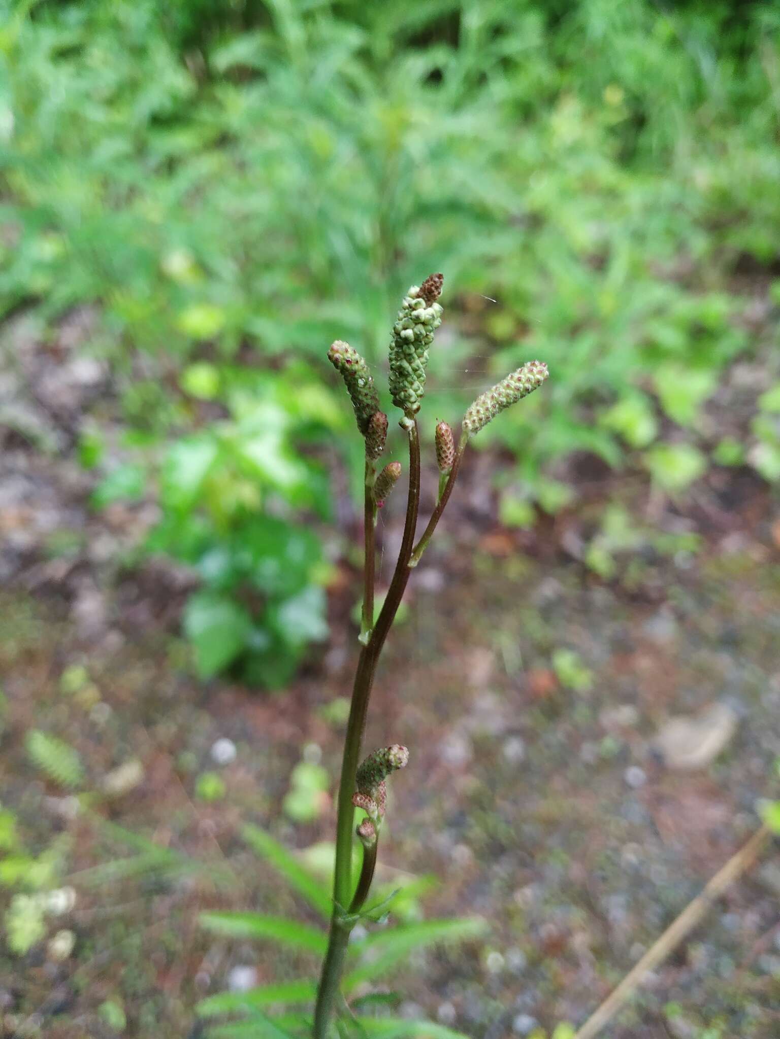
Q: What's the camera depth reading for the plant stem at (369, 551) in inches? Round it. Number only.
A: 5
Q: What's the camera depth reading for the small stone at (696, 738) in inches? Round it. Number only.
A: 13
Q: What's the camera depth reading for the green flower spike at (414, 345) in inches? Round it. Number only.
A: 4
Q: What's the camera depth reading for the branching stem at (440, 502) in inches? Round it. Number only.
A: 5
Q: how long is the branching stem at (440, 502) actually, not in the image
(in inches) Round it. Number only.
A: 1
